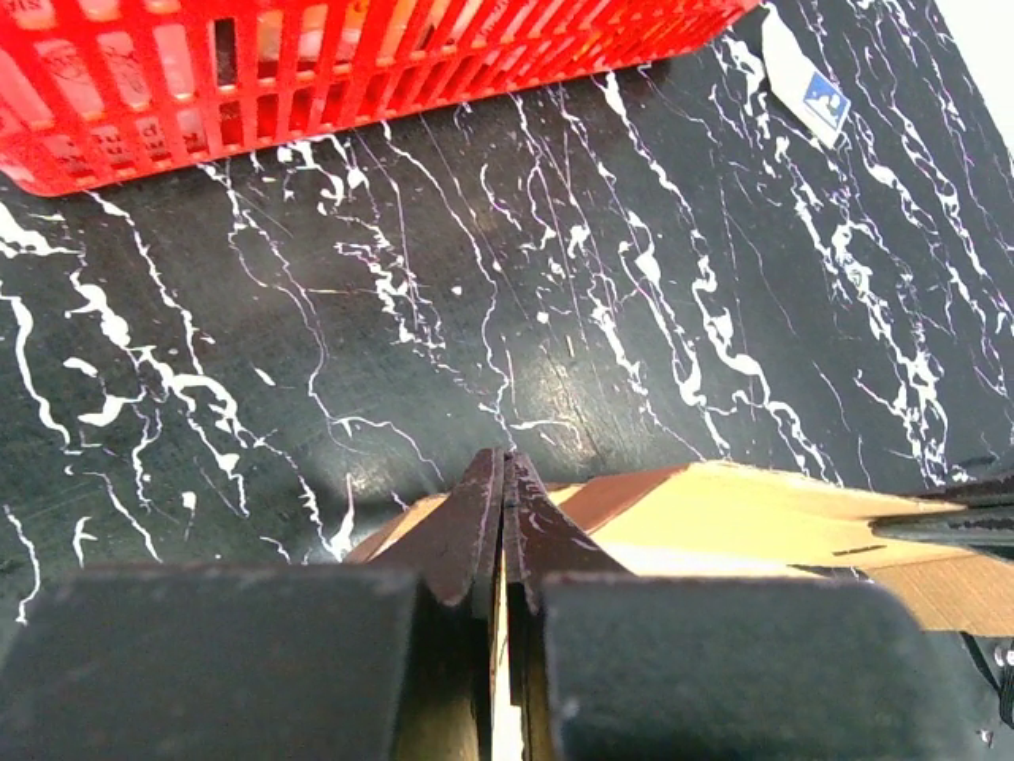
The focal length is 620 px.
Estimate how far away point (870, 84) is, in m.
0.481
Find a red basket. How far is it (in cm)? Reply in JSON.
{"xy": [118, 87], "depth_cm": 19.0}
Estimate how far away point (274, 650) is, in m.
0.031
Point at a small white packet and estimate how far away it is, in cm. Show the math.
Position in the image: (800, 86)
Endpoints: (762, 37), (840, 131)
Span in pixels = √((840 − 762)² + (131 − 37)²) = 122 px
True span ≈ 8.9 cm
Distance = focal length × true span / span in pixels = 620 × 8.9 / 122 = 45.2 cm
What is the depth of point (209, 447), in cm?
25.9
